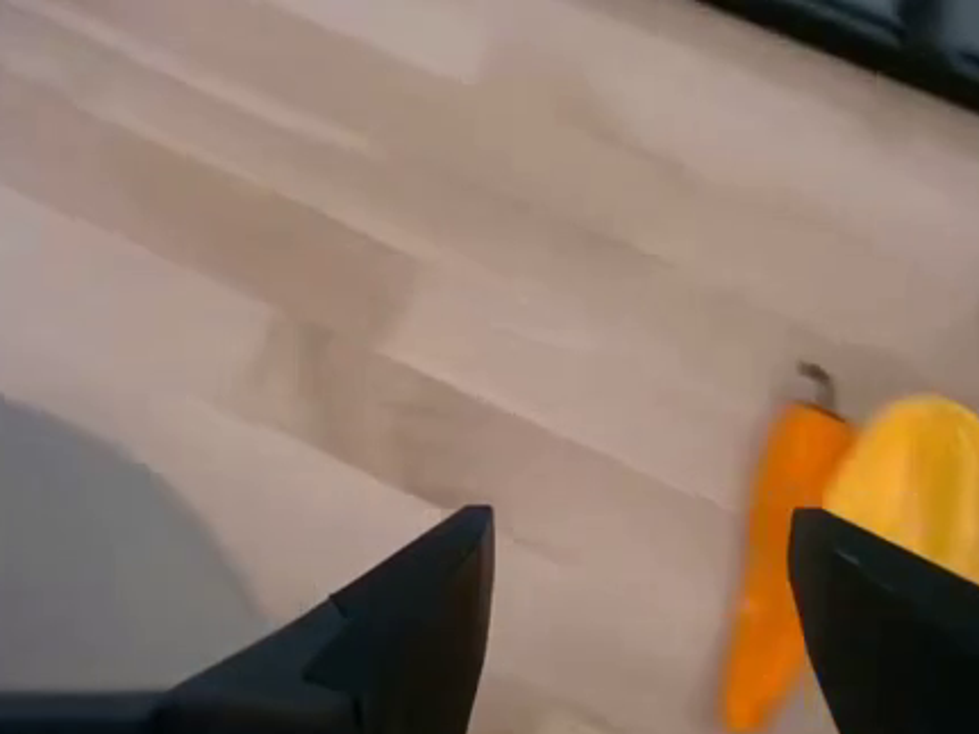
The gap from the gripper tips to the orange pepper near [809, 439] is around 18.7 centimetres.
